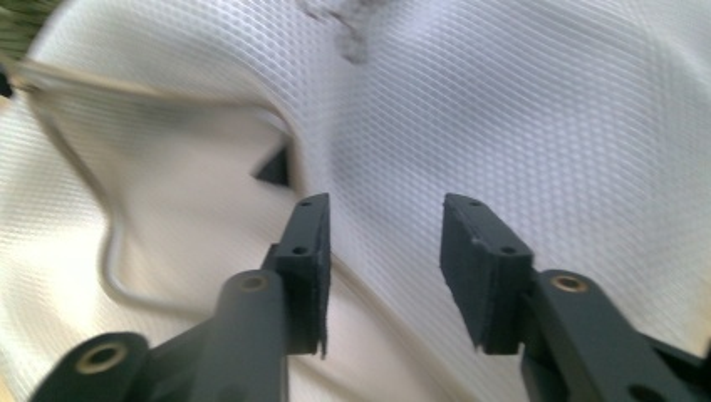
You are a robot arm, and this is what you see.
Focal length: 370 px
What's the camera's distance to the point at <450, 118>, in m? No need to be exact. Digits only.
0.16
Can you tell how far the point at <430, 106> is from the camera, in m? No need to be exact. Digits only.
0.16
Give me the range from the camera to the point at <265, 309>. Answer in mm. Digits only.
62
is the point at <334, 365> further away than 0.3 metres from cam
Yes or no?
No.
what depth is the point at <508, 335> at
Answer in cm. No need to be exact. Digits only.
8
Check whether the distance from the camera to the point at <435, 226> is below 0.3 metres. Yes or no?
Yes.
